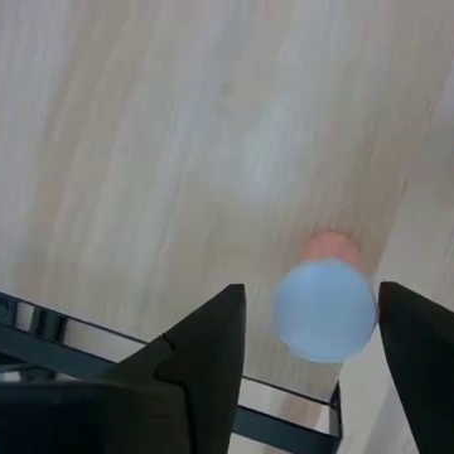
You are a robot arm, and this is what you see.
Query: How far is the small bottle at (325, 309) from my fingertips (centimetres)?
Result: 1.1 centimetres
